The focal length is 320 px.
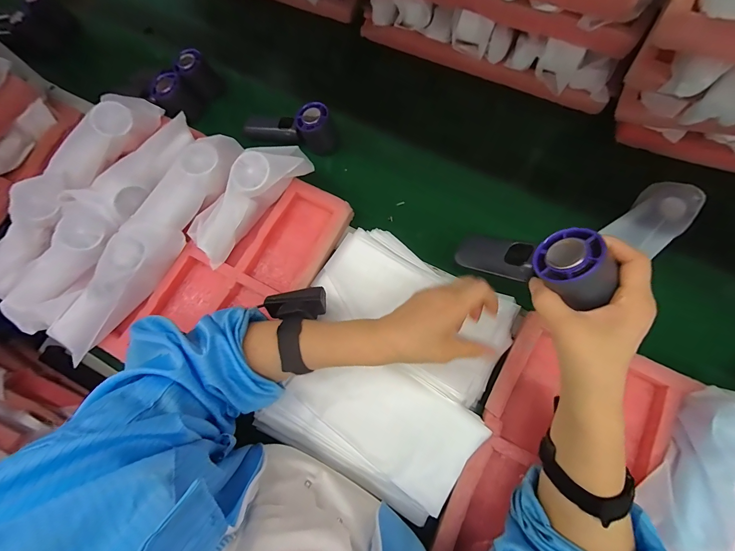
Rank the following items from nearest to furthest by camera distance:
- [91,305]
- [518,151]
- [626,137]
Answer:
[91,305] < [626,137] < [518,151]

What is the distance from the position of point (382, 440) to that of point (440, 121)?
0.629 metres

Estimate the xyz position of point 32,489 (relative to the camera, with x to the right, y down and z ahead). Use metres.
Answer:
(-0.186, 0.119, 0.179)

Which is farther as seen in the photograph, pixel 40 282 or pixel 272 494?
pixel 40 282

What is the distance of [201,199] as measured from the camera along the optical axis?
18.13 inches

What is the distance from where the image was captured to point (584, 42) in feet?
1.517

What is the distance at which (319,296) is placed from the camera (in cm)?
38.1

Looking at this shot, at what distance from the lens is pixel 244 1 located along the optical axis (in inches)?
29.77

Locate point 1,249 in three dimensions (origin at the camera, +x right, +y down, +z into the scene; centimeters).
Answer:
(-49.2, -3.5, 43.2)

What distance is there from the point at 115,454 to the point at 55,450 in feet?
0.113

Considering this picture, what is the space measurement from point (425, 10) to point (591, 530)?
2.378 feet

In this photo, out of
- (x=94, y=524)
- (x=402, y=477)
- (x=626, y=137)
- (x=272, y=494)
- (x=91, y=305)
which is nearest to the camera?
(x=94, y=524)

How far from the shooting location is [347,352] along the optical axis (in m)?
0.334

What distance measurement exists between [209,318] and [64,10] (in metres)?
0.754

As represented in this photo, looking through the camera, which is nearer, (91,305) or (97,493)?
(97,493)

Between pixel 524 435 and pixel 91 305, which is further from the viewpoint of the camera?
pixel 91 305

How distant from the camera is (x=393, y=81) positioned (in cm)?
67.3

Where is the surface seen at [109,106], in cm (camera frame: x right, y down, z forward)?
(-38.2, -25.0, 47.6)

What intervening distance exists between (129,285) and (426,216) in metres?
0.595

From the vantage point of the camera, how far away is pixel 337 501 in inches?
11.48

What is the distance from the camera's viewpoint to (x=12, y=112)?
1.649ft

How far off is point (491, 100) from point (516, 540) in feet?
2.334

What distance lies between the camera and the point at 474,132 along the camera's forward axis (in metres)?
0.695
